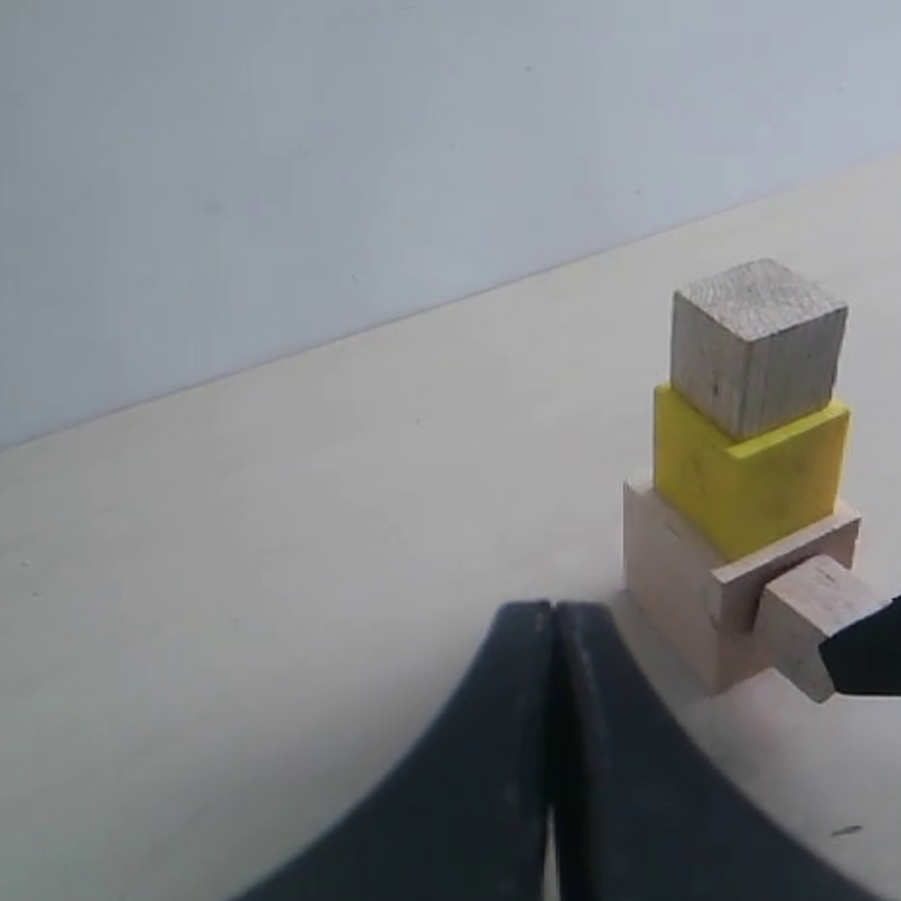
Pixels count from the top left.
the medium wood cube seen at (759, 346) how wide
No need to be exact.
About 7 cm.
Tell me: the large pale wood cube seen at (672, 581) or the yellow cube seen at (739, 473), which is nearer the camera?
The yellow cube.
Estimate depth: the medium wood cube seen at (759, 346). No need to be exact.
About 33 cm.
